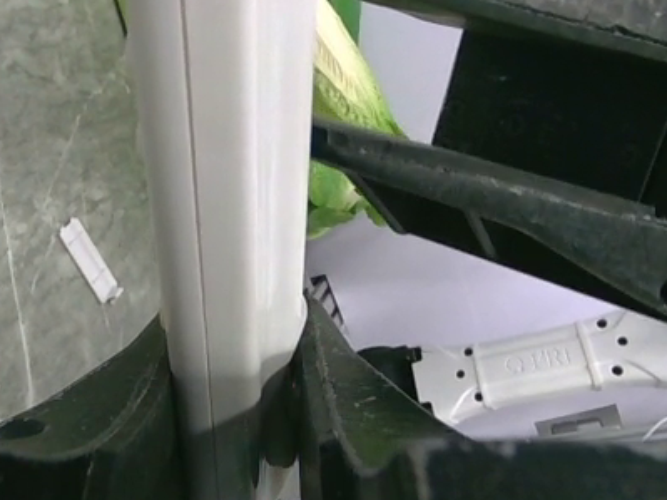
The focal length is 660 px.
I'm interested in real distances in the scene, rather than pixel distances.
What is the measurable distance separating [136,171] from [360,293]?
43.3 centimetres

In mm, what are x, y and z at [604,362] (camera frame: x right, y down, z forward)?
(200, 83, 504)

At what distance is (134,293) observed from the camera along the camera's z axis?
18.17 inches

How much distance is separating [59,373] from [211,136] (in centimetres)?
34.5

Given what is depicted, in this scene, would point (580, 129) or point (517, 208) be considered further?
point (580, 129)

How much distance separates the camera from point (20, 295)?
1.172 feet

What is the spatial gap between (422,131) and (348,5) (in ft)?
0.566

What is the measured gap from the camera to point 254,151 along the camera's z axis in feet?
0.236

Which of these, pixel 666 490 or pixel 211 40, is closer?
pixel 666 490

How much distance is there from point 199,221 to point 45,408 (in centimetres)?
3.2

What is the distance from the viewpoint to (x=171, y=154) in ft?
0.233

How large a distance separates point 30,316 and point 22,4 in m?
0.221

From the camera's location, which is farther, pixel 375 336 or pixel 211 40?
pixel 375 336

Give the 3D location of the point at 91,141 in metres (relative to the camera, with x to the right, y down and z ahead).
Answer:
(-0.176, -0.079, 0.461)

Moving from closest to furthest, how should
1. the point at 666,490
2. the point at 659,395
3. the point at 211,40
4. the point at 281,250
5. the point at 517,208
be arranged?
the point at 666,490, the point at 211,40, the point at 281,250, the point at 517,208, the point at 659,395

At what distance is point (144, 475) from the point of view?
0.077 meters

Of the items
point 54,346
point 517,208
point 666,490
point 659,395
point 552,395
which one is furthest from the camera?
point 659,395

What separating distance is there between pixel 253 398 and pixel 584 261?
6.5 cm

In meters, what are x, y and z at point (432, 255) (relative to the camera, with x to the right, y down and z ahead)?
(0.123, 0.006, 0.842)

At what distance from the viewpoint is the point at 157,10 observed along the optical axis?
0.199 feet

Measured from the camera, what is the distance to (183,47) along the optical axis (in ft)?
0.207

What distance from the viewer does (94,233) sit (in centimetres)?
43.7

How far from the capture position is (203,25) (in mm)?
62
